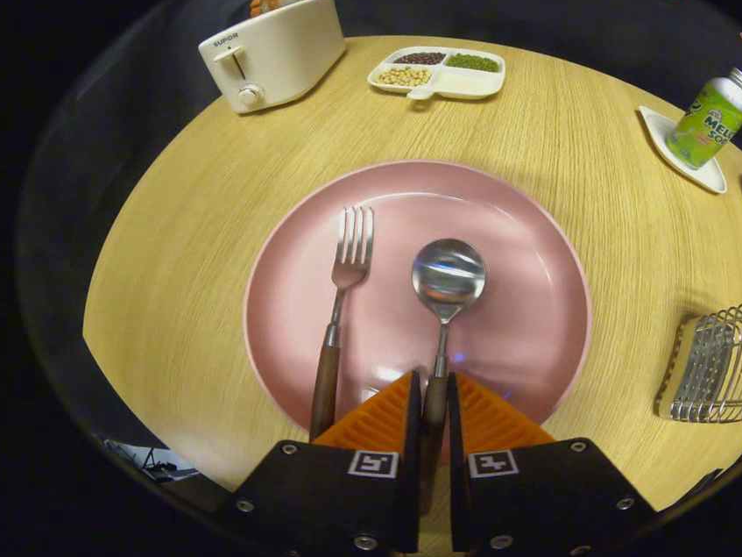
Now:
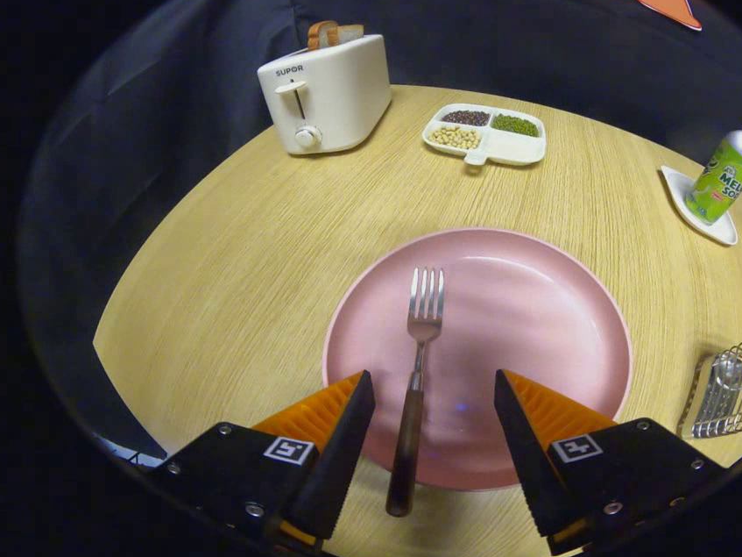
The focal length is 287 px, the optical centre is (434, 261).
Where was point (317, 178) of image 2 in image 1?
[261, 132]
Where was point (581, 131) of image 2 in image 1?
[549, 69]
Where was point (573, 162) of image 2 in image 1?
[536, 96]
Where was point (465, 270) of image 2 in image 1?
[398, 208]
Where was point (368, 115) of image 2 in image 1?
[313, 67]
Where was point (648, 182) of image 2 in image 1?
[624, 120]
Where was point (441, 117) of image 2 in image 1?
[393, 60]
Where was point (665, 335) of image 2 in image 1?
[640, 285]
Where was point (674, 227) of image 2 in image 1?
[652, 166]
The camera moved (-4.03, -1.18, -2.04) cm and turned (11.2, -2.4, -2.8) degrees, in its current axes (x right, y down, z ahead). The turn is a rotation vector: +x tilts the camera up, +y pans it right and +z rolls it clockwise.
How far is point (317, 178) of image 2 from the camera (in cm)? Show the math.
Same point in image 1: (261, 132)
Lens distortion: too large to triangulate
Depth ≈ 31.5 cm
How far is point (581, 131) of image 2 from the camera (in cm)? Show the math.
Same point in image 1: (549, 69)
Lens distortion: too large to triangulate
Depth ≈ 40.3 cm
